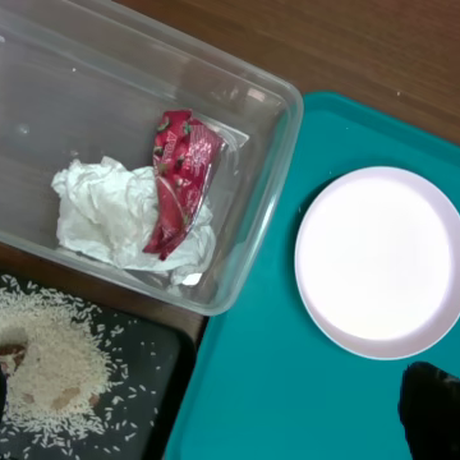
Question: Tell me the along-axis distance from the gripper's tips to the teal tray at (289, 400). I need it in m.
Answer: Along the gripper's pointing direction, the teal tray at (289, 400) lies ahead of the fingertips by 0.215 m.

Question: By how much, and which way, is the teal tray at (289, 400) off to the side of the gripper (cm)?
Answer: The arm's lateral step to align the jaws with the teal tray at (289, 400) is 8.2 cm to the right.

